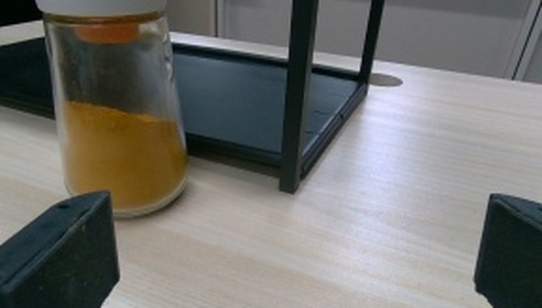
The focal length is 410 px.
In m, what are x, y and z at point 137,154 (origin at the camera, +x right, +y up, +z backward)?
(-0.076, -0.001, -0.232)

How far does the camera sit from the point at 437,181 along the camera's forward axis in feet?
1.017

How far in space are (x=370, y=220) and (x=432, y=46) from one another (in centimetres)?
140.3

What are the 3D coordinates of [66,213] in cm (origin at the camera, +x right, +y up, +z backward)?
(-4.0, -1.2, -7.8)

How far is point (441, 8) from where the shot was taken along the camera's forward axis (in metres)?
1.430

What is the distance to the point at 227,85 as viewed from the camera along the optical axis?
1.402 feet

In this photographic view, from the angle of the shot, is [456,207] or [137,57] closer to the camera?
[137,57]

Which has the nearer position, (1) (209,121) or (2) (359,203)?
(2) (359,203)

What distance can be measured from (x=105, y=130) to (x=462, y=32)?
1.481m

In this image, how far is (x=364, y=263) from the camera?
0.222 meters

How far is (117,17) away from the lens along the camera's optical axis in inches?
8.11

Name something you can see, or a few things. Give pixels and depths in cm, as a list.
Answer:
- spice bottle (113,87): 21.7 cm
- black two-shelf metal rack (299,68): 23.7 cm

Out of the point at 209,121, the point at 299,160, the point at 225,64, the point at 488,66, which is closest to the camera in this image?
the point at 299,160

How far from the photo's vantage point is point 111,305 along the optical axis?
18.3cm

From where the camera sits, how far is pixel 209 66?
482mm

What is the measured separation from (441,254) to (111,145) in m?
0.197

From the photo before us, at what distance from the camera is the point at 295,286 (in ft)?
0.669

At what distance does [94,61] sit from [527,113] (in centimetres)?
44.5
